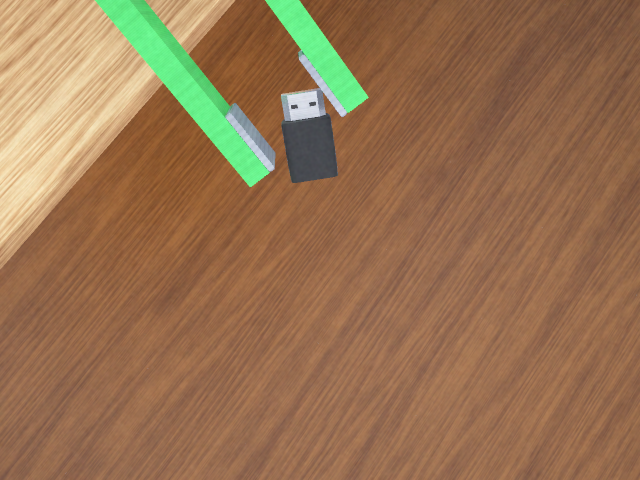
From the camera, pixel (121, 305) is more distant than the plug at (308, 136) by 93.3 centimeters.
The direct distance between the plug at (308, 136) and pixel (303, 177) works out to 1.4 centimeters.
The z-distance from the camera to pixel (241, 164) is 21.1 centimeters.
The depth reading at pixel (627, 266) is 122.3 centimeters.
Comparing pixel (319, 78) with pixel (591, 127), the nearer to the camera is pixel (319, 78).
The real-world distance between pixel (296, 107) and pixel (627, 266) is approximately 117.5 centimeters.
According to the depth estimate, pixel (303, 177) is 22.0 centimeters from the camera.
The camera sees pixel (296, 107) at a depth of 21.4 centimeters.
